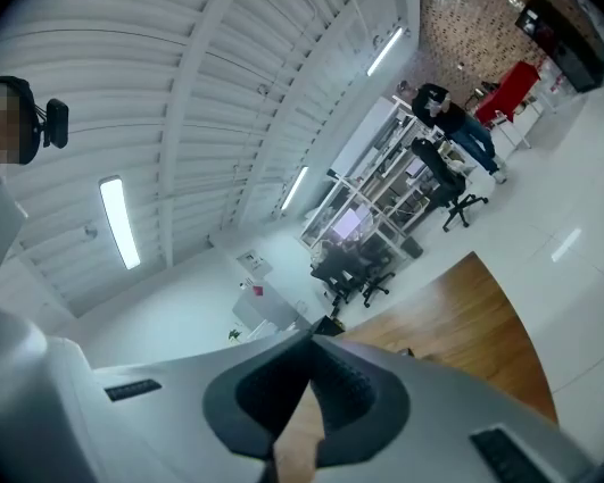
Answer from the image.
- closest between the surface at (x=256, y=199) and the surface at (x=428, y=266): The surface at (x=428, y=266).
- the surface at (x=156, y=183) z-depth: 1.41 m.
- camera range to the surface at (x=217, y=298): 2.29 m.
- lens-to-surface at (x=238, y=188) distance: 2.52 m.
- the surface at (x=207, y=224) range from camera: 2.59 m.
